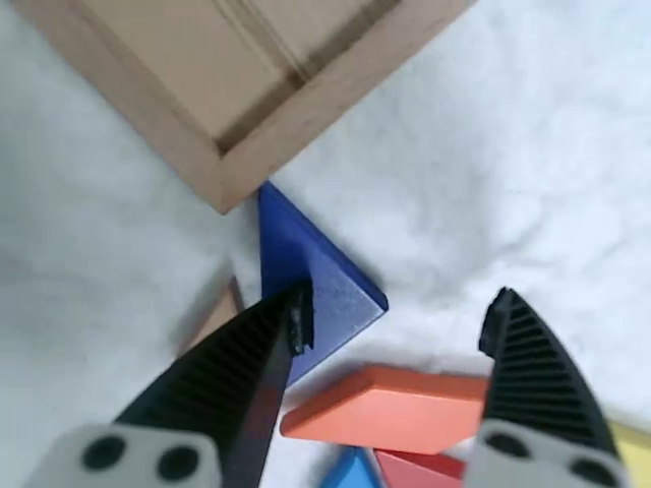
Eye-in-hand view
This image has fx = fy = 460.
### is the point at 508,466 closer than 100 mm to the camera
yes

### is the point at 9,67 closer than 80 mm to the camera
no

### is the point at 215,256 closer than 220 mm to the camera
yes

### is the point at 525,455 closer than 50 mm to the camera
no

### is the point at 37,218 closer than 90 mm to the camera
no

### is the point at 163,308 closer than 200 mm to the camera
yes

### Camera distance of the point at 264,370? Give it in mm.
97 mm

